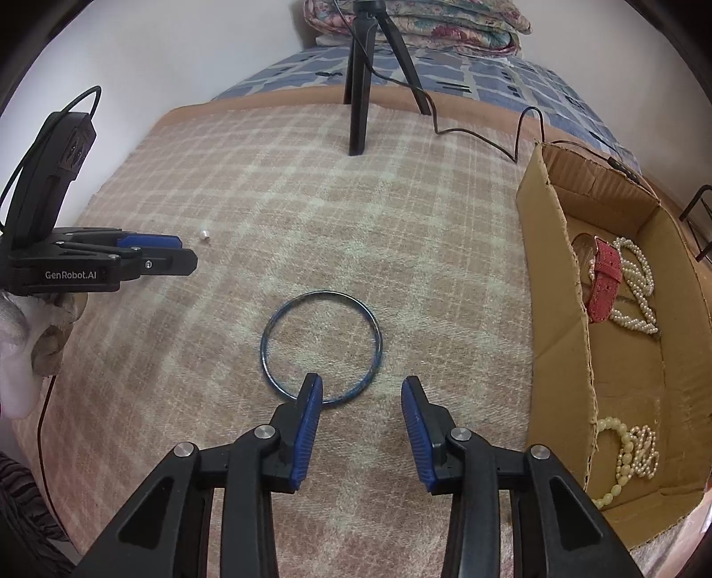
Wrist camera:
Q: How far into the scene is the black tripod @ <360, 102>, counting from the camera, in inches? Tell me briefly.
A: I'd say 8 inches.
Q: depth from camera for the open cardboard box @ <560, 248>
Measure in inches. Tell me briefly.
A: Around 4 inches.
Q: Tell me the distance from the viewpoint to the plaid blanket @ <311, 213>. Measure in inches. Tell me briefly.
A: I'd estimate 8 inches.
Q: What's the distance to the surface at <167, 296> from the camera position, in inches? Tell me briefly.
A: It's roughly 7 inches from the lens.
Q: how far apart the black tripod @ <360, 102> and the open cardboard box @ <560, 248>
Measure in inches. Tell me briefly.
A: Around 9 inches, point to point.
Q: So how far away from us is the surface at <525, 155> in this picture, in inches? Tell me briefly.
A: Maybe 9 inches.
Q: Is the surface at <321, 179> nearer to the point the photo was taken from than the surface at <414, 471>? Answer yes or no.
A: No
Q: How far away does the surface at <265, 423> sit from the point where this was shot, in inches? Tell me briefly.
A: Roughly 5 inches.
